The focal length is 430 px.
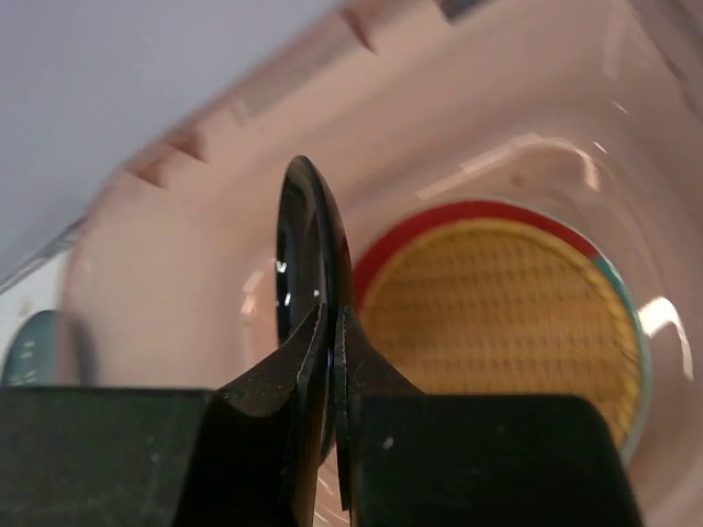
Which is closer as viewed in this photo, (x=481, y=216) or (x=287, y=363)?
(x=287, y=363)

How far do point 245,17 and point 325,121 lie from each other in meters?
0.13

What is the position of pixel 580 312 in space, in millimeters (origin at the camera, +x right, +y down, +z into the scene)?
(132, 24, 247)

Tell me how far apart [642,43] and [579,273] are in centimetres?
16.8

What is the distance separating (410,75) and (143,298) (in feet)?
1.28

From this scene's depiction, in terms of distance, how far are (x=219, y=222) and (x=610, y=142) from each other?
368 millimetres

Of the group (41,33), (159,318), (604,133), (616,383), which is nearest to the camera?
(616,383)

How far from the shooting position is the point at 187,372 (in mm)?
452

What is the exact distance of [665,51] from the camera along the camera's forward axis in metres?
0.28

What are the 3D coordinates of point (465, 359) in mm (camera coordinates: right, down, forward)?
(74, 59, 281)

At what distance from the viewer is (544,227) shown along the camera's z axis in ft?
0.89

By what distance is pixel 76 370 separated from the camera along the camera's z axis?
528 mm

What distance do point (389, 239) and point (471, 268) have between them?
67mm

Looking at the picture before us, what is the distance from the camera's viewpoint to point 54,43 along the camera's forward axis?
39.5 cm

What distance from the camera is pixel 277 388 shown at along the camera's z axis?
0.262 feet

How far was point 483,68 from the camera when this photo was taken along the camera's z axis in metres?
0.34

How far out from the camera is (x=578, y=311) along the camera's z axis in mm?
248

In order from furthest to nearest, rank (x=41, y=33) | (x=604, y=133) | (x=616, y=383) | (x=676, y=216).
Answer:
(x=41, y=33) → (x=604, y=133) → (x=676, y=216) → (x=616, y=383)

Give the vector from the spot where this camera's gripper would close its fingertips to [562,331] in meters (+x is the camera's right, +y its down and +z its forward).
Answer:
(0.130, 0.019, 0.101)

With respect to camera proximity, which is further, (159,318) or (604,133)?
(159,318)

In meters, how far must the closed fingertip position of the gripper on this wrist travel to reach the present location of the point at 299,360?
0.05

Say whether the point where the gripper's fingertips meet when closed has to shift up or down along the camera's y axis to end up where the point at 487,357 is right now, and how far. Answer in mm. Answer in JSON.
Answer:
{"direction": "down", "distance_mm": 39}

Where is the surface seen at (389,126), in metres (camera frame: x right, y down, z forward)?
(0.033, -0.125, 0.376)

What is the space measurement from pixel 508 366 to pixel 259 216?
280 mm

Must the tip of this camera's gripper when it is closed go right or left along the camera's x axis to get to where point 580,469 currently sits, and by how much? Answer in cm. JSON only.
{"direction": "right", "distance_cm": 2.3}

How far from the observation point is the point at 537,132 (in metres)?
0.31

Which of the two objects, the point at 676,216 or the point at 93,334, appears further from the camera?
the point at 93,334
